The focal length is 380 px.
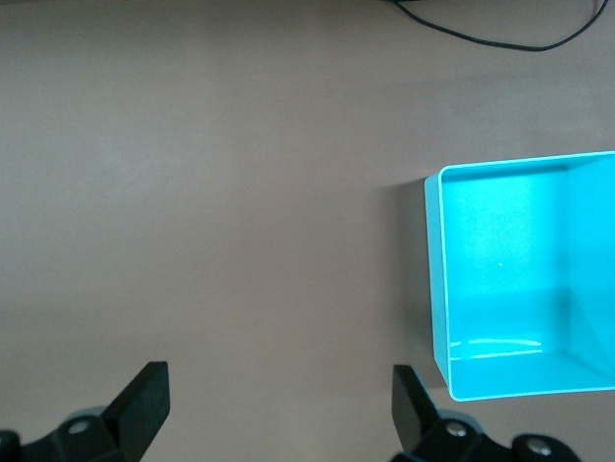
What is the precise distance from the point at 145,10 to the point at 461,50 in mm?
473

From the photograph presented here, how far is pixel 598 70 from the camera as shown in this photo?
1.843ft

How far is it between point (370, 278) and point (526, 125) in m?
0.332

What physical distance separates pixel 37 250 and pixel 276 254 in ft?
1.264

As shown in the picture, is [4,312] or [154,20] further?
[4,312]

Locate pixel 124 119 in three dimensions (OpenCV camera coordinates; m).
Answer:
(-0.279, -0.170, 0.583)

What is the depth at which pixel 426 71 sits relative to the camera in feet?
1.859

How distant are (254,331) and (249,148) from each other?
290 millimetres

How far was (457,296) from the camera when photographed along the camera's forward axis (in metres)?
0.605

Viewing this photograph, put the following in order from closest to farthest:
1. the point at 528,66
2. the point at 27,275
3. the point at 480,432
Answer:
the point at 480,432, the point at 528,66, the point at 27,275

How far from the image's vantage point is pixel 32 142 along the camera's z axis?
0.589 m

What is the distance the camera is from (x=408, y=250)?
23.53 inches

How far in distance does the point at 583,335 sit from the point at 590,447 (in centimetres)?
20.7

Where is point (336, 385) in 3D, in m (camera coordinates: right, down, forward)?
(0.047, 0.254, 0.625)

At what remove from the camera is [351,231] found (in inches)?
23.46

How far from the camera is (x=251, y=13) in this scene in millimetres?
562

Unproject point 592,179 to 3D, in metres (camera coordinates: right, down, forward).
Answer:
(0.407, -0.074, 0.538)

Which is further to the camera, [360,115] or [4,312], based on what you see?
[4,312]

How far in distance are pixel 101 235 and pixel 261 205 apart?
0.259 meters

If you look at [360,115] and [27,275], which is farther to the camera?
[27,275]

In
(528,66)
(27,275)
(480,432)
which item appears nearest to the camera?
(480,432)

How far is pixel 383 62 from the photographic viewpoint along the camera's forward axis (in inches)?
22.31

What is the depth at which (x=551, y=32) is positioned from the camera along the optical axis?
55.7 cm
